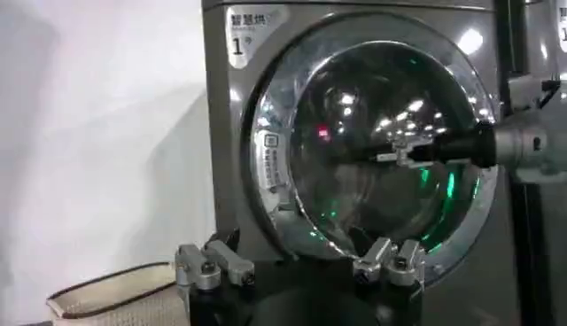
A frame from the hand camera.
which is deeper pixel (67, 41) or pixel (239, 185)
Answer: pixel (67, 41)
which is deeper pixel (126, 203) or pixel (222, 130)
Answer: pixel (126, 203)
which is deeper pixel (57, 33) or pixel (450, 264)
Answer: pixel (57, 33)
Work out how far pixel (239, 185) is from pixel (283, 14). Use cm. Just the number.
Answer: 35.0
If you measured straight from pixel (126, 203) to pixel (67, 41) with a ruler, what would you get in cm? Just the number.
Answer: 75.4
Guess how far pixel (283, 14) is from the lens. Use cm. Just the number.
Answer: 57.9
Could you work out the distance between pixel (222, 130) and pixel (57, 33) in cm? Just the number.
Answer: 122.2
